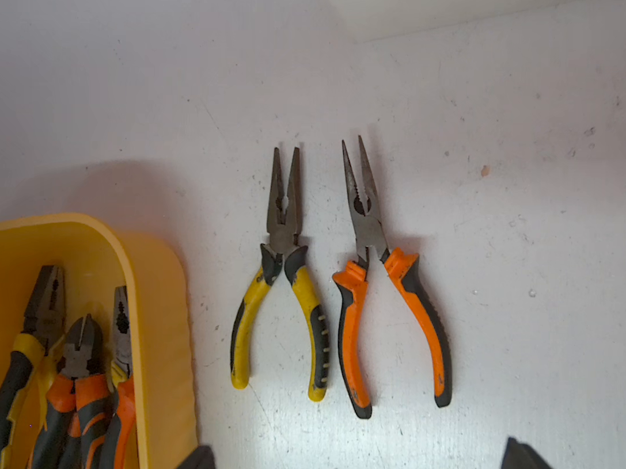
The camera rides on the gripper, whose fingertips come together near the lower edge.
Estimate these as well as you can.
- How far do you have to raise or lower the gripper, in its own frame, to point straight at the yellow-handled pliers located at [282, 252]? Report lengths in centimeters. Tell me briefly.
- Go 3.5cm down.
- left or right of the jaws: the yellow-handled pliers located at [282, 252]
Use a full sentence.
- Relative to the end effector, the yellow-handled pliers located at [282, 252] falls on the left.
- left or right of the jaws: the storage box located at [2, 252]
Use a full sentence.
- Relative to the end effector, the storage box located at [2, 252] falls on the left.
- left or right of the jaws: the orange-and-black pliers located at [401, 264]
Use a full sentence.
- Relative to the end effector, the orange-and-black pliers located at [401, 264] falls on the right.
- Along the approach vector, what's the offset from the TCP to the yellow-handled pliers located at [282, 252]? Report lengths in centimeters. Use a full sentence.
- Only counting the approach direction, the yellow-handled pliers located at [282, 252] is forward of the fingertip plane by 17.4cm.
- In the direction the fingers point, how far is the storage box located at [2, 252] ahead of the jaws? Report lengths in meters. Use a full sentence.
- Along where the gripper points, the separation between its tips and the storage box located at [2, 252] is 0.191m.
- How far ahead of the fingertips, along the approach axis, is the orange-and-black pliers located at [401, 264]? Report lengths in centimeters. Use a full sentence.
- Looking down the gripper's axis, the fingertips are behind the orange-and-black pliers located at [401, 264] by 14.7cm.
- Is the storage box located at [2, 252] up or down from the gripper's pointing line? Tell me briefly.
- Move down.
